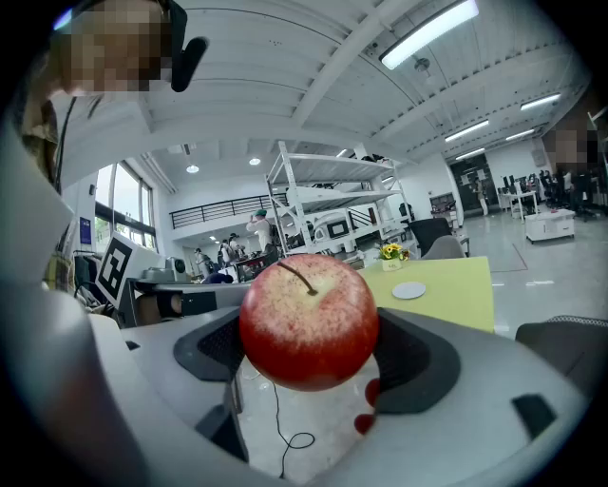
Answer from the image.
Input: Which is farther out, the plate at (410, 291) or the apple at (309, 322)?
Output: the plate
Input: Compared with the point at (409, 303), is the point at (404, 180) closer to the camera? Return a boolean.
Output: false
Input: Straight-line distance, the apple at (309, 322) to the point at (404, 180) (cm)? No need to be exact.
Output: 671 cm
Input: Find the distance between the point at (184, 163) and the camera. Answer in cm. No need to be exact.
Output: 419 cm
